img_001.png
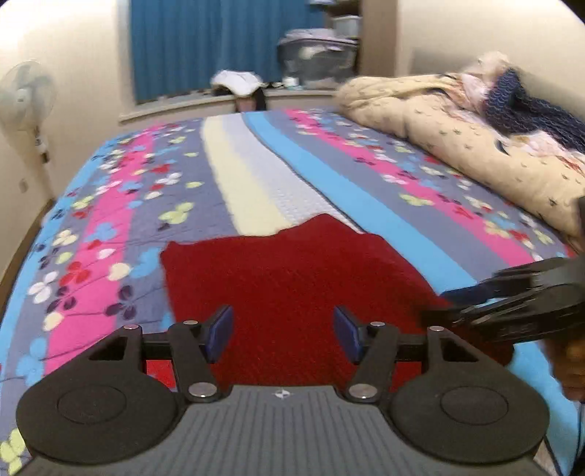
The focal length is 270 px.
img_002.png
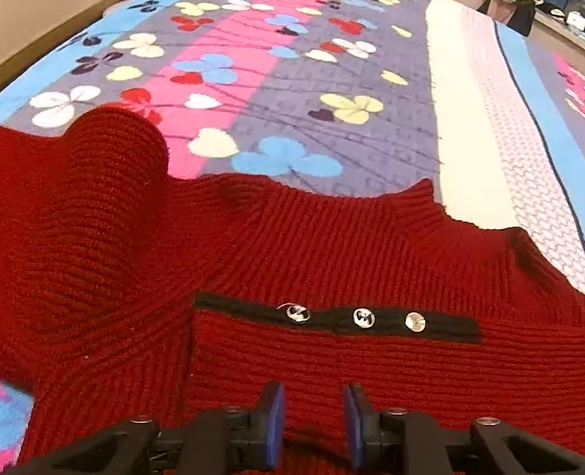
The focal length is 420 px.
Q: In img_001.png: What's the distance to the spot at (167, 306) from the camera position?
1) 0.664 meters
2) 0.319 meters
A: 2) 0.319 meters
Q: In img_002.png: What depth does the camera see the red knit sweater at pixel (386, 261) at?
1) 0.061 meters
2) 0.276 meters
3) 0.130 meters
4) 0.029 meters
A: 2) 0.276 meters
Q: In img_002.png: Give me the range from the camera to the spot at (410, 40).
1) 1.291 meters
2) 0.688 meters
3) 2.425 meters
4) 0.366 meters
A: 2) 0.688 meters
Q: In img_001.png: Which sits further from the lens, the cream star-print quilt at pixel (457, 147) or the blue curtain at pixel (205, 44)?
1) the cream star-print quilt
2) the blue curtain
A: 2) the blue curtain
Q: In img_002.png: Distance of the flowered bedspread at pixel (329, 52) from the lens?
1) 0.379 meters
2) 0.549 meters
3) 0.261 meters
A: 2) 0.549 meters
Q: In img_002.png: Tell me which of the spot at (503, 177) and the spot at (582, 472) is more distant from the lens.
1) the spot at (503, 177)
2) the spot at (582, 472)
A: 1) the spot at (503, 177)
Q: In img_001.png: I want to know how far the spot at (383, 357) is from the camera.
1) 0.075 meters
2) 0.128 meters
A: 1) 0.075 meters
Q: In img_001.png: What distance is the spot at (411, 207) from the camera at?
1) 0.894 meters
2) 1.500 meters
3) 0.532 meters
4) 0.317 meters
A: 3) 0.532 meters
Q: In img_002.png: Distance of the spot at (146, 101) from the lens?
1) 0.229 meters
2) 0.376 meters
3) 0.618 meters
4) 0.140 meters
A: 2) 0.376 meters
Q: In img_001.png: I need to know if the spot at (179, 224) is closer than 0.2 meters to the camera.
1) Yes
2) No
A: 2) No
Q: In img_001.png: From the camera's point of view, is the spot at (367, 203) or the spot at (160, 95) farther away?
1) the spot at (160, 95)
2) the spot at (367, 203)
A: 1) the spot at (160, 95)
